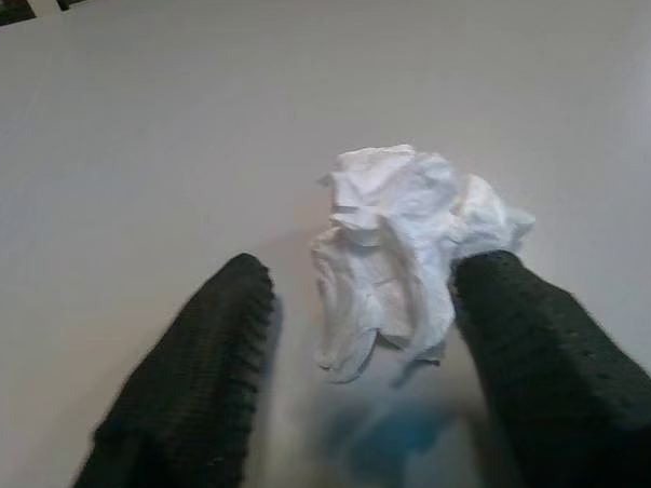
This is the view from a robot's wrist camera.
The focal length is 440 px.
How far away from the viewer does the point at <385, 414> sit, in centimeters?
about 9.1 cm
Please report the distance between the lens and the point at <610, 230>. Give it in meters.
about 0.125 m
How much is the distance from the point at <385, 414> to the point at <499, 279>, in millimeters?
about 36 mm
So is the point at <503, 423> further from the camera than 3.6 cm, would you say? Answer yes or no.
yes
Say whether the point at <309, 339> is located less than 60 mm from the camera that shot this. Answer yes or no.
no
